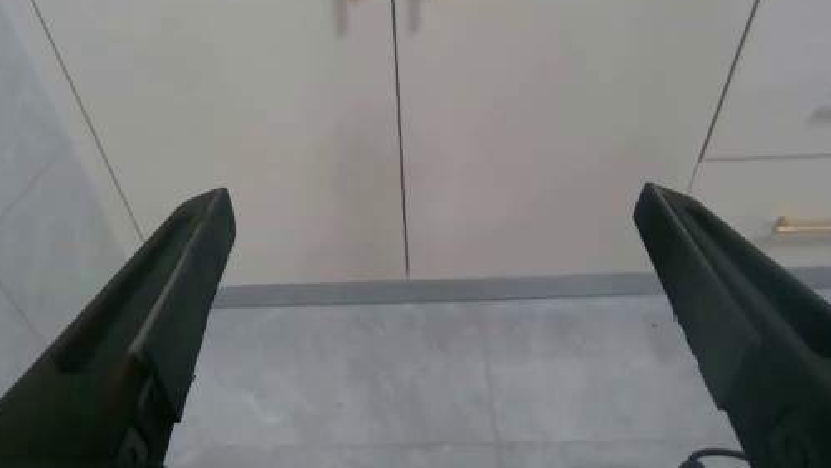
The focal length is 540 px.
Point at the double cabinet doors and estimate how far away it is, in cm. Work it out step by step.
Position in the image: (387, 73)
Edge pixels: (83, 103), (717, 103)
Apparent size = 717 - 83 = 634 px
True size ~ 80.9 cm
Distance from the camera = focal length * true size / apparent size = 540 * 80.9 / 634 = 68.9 cm
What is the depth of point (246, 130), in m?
0.71
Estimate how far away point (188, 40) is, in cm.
62.5
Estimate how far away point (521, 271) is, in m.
0.89
